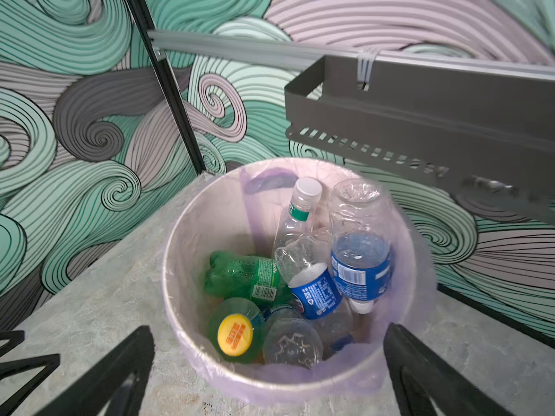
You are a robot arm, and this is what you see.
Operator: Between the surface at x=49, y=363 and the surface at x=115, y=260, which is nearer the lens?
Robot: The surface at x=49, y=363
Operator: Quick one: depth of the surface at x=349, y=76?
Robot: 0.337 metres
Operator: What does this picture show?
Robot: A round bin with a pale translucent liner holds several plastic bottles, seen from above between two dark gripper fingers.
Operator: i need the depth for the plastic bottles seen at x=359, y=259
Robot: 0.267 metres
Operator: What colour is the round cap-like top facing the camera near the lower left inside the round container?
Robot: Yellow-orange
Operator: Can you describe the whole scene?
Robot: A lined round bin containing clear and green plastic bottles stands on a grey floor, with dark gripper fingers at the bottom of the view. Behind it is a wall covered in swirling teal, pink and dark grey patterns. A dark metal channel with slots hangs from a metal rail at the upper right, and a black pole slants down at the upper left.
